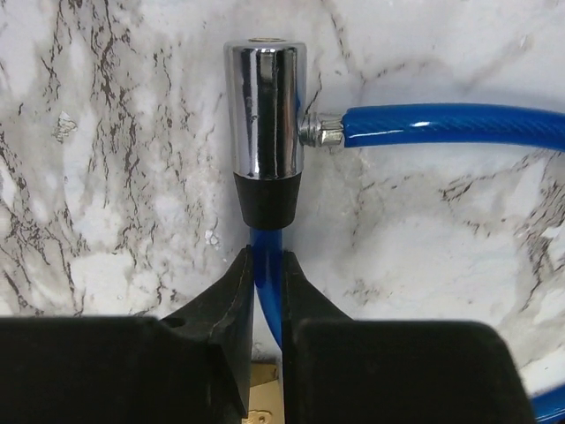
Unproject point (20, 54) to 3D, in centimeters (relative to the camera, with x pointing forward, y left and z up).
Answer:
(11.5, 8.9, 5.4)

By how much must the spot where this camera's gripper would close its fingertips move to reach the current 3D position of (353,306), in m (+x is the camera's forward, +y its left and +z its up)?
(0.018, -0.040, -0.025)

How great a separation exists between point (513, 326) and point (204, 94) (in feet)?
0.601

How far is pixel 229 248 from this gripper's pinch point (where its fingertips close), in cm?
1.9

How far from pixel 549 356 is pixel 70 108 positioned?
255 millimetres

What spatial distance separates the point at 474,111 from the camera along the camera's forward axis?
0.372 feet

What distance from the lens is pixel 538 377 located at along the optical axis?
0.193 m

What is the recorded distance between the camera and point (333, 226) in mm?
146

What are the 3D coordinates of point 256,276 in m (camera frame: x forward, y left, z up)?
(0.111, 0.009, -0.019)

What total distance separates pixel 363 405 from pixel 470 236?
0.142m

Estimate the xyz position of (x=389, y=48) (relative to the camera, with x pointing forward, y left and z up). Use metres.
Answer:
(0.115, -0.035, 0.056)

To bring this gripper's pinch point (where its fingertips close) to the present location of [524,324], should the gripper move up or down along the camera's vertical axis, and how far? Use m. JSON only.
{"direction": "down", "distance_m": 0.036}

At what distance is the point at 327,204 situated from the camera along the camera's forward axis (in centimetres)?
14.1

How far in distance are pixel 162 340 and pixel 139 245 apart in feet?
0.402

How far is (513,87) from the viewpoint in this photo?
12.1 centimetres

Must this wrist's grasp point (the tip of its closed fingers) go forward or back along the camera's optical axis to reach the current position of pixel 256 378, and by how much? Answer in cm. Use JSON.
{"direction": "back", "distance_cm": 3.8}

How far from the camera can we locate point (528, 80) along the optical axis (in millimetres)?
120

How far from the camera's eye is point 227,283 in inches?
4.12

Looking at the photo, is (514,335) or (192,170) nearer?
(192,170)

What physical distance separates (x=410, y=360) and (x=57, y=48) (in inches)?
5.45

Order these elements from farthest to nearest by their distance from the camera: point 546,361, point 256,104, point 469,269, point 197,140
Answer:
point 546,361 > point 469,269 > point 197,140 > point 256,104

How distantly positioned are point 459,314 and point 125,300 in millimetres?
163

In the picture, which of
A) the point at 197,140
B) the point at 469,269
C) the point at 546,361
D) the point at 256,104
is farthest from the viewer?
the point at 546,361

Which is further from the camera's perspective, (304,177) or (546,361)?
(546,361)

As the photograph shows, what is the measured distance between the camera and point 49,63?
0.380 feet

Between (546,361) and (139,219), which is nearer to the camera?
(139,219)

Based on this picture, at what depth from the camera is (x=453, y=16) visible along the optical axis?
0.363 feet
